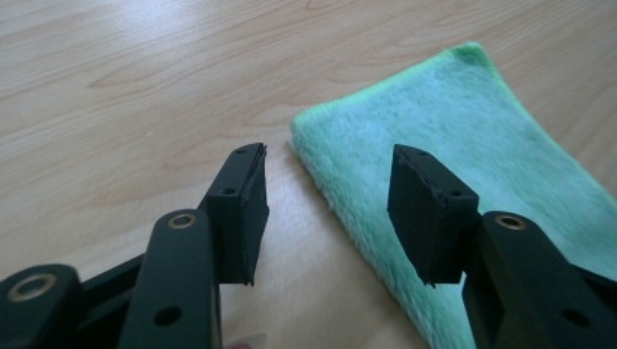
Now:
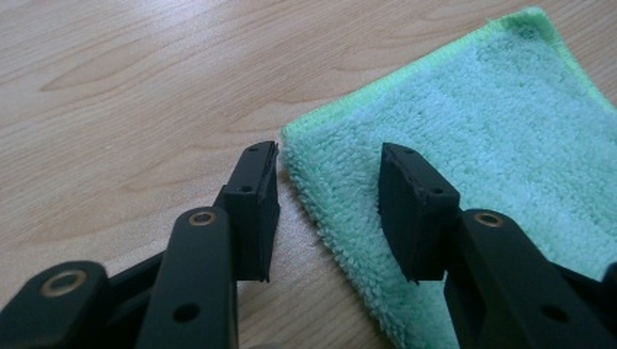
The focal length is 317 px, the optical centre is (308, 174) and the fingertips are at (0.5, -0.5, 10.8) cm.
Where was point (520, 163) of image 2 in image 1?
[468, 155]
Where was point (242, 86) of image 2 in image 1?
[255, 90]
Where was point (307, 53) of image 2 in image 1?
[307, 67]
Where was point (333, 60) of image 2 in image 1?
[327, 73]
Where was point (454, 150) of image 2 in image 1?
[420, 143]
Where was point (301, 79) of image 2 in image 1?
[303, 87]
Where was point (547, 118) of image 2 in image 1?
[486, 121]
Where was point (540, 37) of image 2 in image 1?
[479, 63]
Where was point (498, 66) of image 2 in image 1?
[450, 83]
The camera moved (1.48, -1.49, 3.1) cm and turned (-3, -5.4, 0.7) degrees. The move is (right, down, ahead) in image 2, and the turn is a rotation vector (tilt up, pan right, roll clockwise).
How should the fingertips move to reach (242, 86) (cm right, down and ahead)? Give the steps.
Same point in image 1: (255, 90)
Lens distortion: small
Corrected for the turn = (255, 90) rotated by (3, 5.4, -0.7) degrees = (284, 74)
Disparity in x = 284 - 242 = 42 px
Pixels from centre = 284 - 308 = -24 px
Depth = (focal length * move right - pixels from centre * move ahead) / disparity = (317 * 1.48 - (-24) * 3.1) / 42 = (469.16 - (-74.4)) / 42 = 543.56 / 42 = 12.9 cm
Right of the camera = (x - centre x) * depth / focal length = (242 - 308) * 12.9 / 317 = -2.7 cm
Down from the camera = (y - centre y) * depth / focal length = (86 - 174) * 12.9 / 317 = -3.6 cm
Offset = (right, down, depth) - fingertips = (-2.7, -3.6, 12.9) - (0.5, -0.5, 10.8) = (-3.2, -3.1, 2.1) cm
Between the fingers? no
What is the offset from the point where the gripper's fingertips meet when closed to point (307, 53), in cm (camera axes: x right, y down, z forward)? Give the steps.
Same point in image 1: (307, 67)
Lens distortion: small
Corrected for the turn = (307, 67) rotated by (3, 5.4, -0.7) degrees = (336, 48)
Disparity in x = 336 - 307 = 29 px
Pixels from centre = 336 - 308 = 28 px
Depth = (focal length * move right - pixels from centre * move ahead) / disparity = (317 * 1.48 - 28 * 3.1) / 29 = (469.16 - 86.8) / 29 = 382.36 / 29 = 13.2 cm
Right of the camera = (x - centre x) * depth / focal length = (307 - 308) * 13.2 / 317 = 0.0 cm
Down from the camera = (y - centre y) * depth / focal length = (53 - 174) * 13.2 / 317 = -5.0 cm
Offset = (right, down, depth) - fingertips = (0.0, -5.0, 13.2) - (0.5, -0.5, 10.8) = (-0.5, -4.5, 2.4) cm
Between the fingers? no
